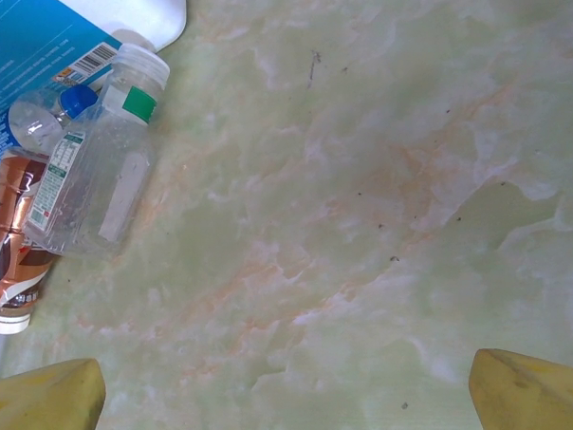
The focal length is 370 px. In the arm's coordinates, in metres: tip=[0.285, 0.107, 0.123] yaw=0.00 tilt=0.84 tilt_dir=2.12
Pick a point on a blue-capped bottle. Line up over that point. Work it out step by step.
Blue-capped bottle: at (32, 124)
Going straight down, the gripper lands at: (397, 346)
Gap right in the image ≈ -0.289 m
Gap up in the image ≈ 0.190 m
Image right, in the arm's axes = (cos(yaw), sin(yaw)) = (cos(0.00), sin(0.00)) = (1.000, 0.000)
Image up, in the arm's axes = (-sin(yaw), cos(yaw)) = (0.000, 1.000)
Move = gap right * image right + gap up * image up = -0.289 * (1.000, 0.000) + 0.190 * (0.000, 1.000) = (-0.289, 0.190) m
Target = tip + move = (0.285, 0.107) + (-0.289, 0.190) = (-0.004, 0.297) m
Length of the move = sqrt((-0.289)^2 + 0.190^2) = 0.346 m
Lined up before moving (within 0.02 m)? 0.346 >= 0.02, so no
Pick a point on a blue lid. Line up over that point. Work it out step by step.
Blue lid: at (79, 98)
Going straight down, the gripper lands at: (397, 346)
Gap right in the image ≈ -0.241 m
Gap up in the image ≈ 0.207 m
Image right, in the arm's axes = (cos(yaw), sin(yaw)) = (cos(0.00), sin(0.00)) = (1.000, 0.000)
Image up, in the arm's axes = (-sin(yaw), cos(yaw)) = (0.000, 1.000)
Move = gap right * image right + gap up * image up = -0.241 * (1.000, 0.000) + 0.207 * (0.000, 1.000) = (-0.241, 0.207) m
Target = tip + move = (0.285, 0.107) + (-0.241, 0.207) = (0.044, 0.314) m
Length of the move = sqrt((-0.241)^2 + 0.207^2) = 0.318 m
Lined up before moving (within 0.02 m)? 0.318 >= 0.02, so no
